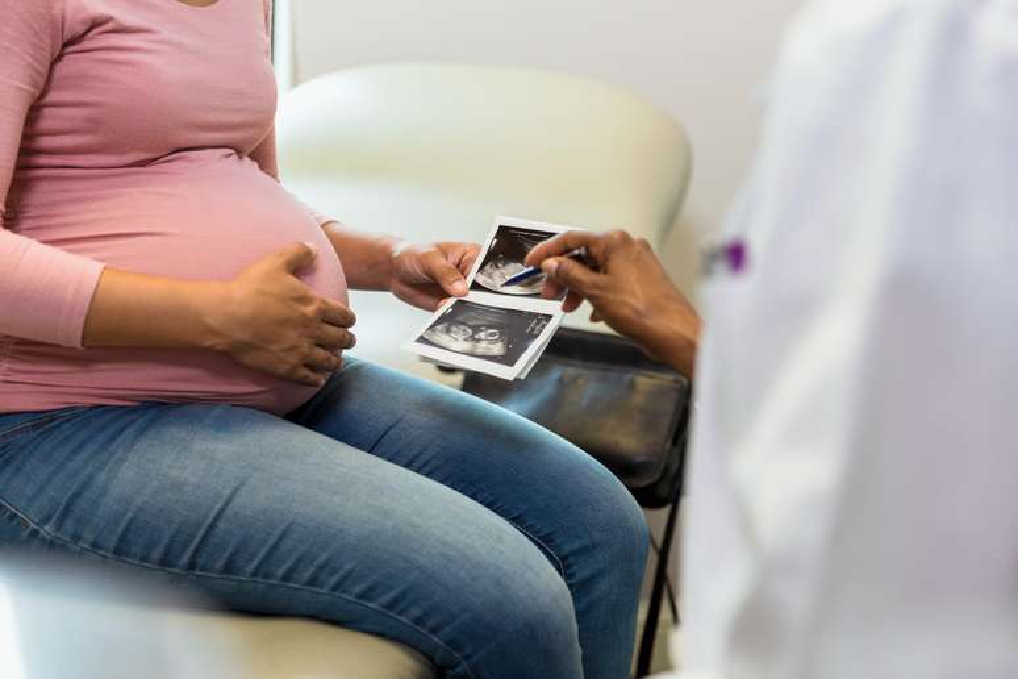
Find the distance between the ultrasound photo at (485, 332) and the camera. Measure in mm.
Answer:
Roughly 1370 millimetres.
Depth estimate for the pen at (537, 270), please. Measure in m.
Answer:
The camera is 1.415 metres from the pen at (537, 270).
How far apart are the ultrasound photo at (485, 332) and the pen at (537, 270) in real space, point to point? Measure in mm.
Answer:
Straight line: 78 millimetres.
